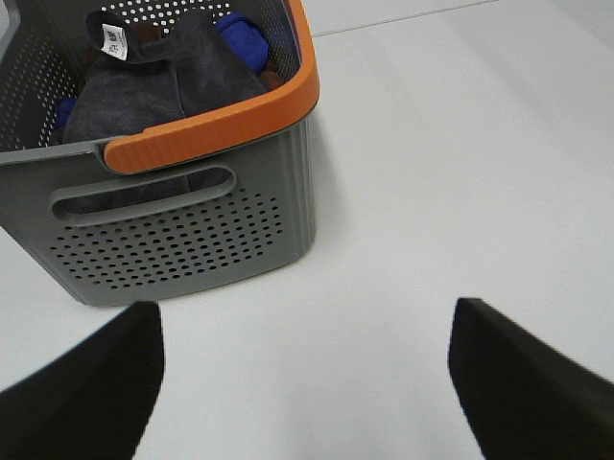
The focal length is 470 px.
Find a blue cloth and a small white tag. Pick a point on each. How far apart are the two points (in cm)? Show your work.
Blue cloth: at (245, 34), depth ≈ 54.5 cm
Small white tag: at (114, 40), depth ≈ 48.2 cm
Gap across the image ≈ 12.7 cm
Depth gap = 54.5 - 48.2 = 6.3 cm
Total distance = √(gap across the image² + depth gap²) = √(12.7² + 6.3²) = 14.2 cm
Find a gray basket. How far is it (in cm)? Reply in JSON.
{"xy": [193, 241], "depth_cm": 36.8}
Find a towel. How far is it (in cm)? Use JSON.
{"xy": [153, 90], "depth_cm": 48.6}
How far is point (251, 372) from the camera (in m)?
0.38
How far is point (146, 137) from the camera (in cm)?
27.8
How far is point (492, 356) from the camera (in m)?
0.10
